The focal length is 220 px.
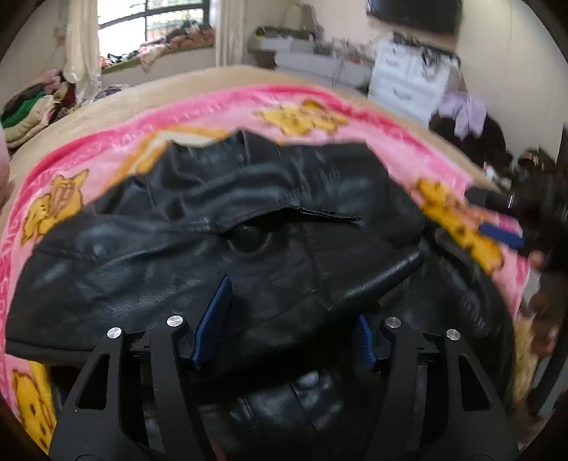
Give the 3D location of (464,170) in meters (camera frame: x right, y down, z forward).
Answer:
(0.455, -0.139, 0.396)

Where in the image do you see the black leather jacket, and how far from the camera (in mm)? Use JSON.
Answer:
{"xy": [220, 248], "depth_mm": 163}

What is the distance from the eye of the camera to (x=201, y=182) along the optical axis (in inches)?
9.45

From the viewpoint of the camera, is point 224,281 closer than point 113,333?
No

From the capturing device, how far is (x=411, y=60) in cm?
88.9

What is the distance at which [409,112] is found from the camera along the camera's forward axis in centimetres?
109.3

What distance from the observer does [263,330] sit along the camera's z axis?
0.353 ft

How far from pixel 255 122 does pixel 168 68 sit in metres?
2.47

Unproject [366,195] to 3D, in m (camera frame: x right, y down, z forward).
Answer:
(0.093, -0.035, 0.231)

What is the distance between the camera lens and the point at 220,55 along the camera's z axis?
6.217 ft

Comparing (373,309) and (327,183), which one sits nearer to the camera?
(373,309)

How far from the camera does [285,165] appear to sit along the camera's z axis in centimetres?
24.5

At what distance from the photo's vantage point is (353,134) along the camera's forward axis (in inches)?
15.82

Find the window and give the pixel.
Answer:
[153, 25]

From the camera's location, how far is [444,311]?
0.15 m

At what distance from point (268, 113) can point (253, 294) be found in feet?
1.47

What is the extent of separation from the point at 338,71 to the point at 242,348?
1.82 meters

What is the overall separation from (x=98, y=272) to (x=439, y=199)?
418mm
